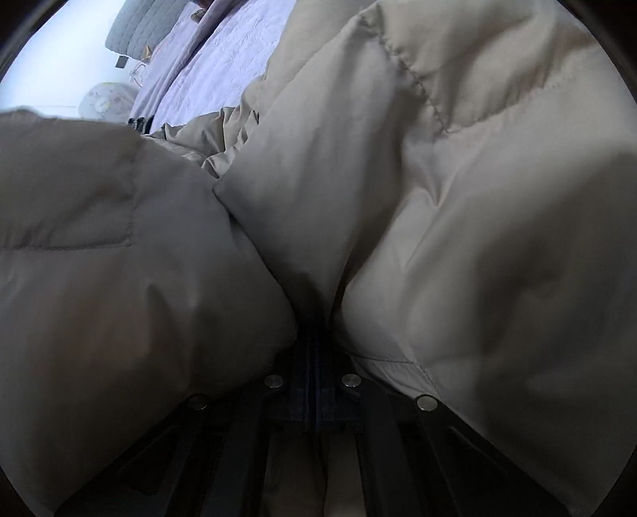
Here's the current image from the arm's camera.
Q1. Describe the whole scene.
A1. Puffy beige fabric with stitched seams fills most of the view, and the black jaws of a gripper meet it at the bottom centre. At the upper left there is a pale lavender quilted cover, a grey-green cushion-like item and a bright white area. The fabric close to the gripper is in shadow.

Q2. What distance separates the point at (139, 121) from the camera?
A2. ~507 mm.

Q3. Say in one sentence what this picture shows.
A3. A black gripper is pressed up against a puffy beige padded fabric item, with part of a bed-like surface visible behind it.

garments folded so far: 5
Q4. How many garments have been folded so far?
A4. 5 garments have been folded so far.

